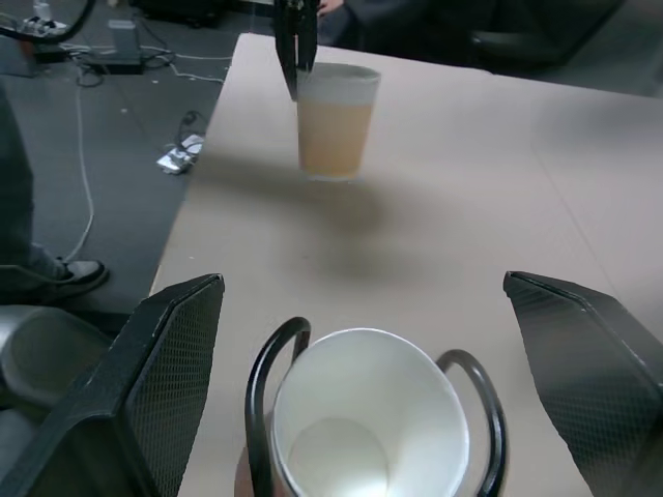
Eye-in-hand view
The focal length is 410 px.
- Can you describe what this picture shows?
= A gripper's view of a pale table shows an empty white cup up close, while another dark gripper holds a cup with an orange-tinted lower part farther away.
- Find the depth of the spot at pixel column 580, row 304. Use inches.
= 2.9
- Determine whether the spot at pixel column 609, row 393 or the point at column 363, row 415 is closer to the camera.
= spot at pixel column 609, row 393
- what depth is the spot at pixel column 33, row 354 at
Use inches.
= 13.9
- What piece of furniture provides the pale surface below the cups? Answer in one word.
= Table
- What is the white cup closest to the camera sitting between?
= It is between two curved dark bars.
- Tell me how far into the scene the spot at pixel column 385, row 263 sits, measured from the camera. Use inches.
= 13.3
